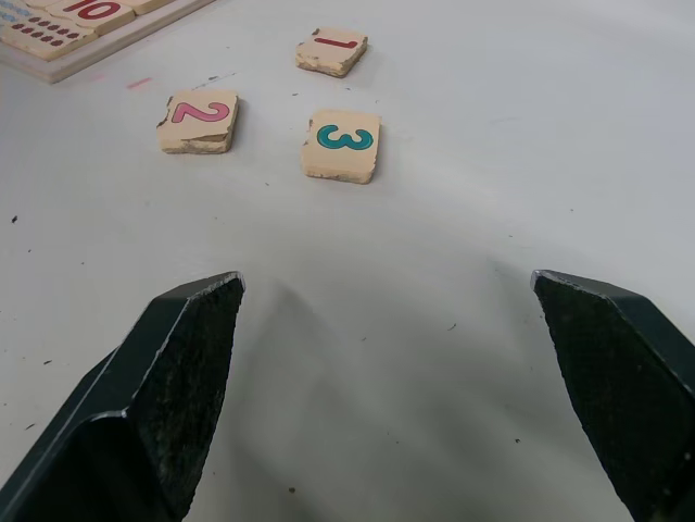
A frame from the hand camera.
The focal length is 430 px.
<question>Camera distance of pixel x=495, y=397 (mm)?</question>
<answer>About 102 mm.</answer>
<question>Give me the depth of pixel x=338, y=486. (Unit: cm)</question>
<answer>It's about 9.0 cm away.</answer>
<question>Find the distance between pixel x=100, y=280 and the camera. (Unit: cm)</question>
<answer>It's roughly 11.9 cm from the lens.</answer>
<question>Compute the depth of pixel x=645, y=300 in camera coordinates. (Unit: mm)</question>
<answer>Pixel x=645, y=300 sits about 73 mm away.</answer>
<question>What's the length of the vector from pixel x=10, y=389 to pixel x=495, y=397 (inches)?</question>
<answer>Close to 4.6 in.</answer>
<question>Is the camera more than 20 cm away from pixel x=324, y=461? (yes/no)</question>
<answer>no</answer>
